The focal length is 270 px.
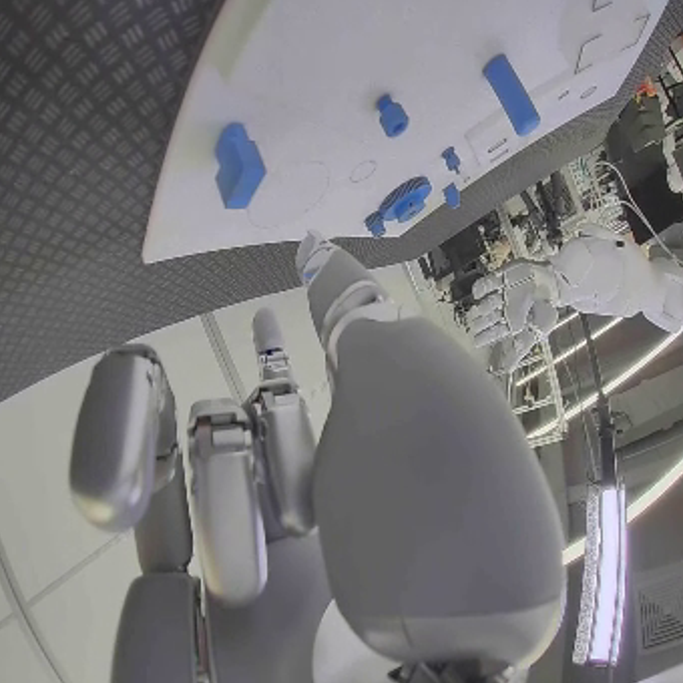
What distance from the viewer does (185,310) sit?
26.7 cm

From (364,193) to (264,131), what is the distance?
5.58 inches

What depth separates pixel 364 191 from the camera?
238mm

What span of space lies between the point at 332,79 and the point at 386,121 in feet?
0.099

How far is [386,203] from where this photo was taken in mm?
276

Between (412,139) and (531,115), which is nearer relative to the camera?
(531,115)

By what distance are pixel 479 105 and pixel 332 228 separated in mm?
174

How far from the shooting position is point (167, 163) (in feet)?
0.335

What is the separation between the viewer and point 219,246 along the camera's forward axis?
0.641ft

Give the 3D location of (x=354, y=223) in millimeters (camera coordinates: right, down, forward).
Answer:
(15, -110, 309)

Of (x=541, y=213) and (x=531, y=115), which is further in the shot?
(x=541, y=213)

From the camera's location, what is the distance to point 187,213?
14.0 centimetres

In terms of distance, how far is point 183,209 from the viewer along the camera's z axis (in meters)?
0.135

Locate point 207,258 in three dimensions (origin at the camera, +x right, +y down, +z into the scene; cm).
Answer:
(-11.2, -5.8, 21.2)

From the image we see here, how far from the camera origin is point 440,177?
29.1 centimetres

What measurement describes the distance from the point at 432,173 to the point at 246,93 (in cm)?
23.8

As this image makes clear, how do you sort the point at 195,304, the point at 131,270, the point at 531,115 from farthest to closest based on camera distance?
the point at 195,304
the point at 131,270
the point at 531,115

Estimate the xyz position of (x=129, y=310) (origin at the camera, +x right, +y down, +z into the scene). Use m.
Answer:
(-0.178, -0.024, 0.190)

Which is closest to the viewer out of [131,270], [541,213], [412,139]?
[131,270]

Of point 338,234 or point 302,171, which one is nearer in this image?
point 302,171

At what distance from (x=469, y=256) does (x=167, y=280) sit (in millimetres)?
2062

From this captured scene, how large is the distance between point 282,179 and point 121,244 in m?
0.104

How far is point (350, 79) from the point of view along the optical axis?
10.5 centimetres
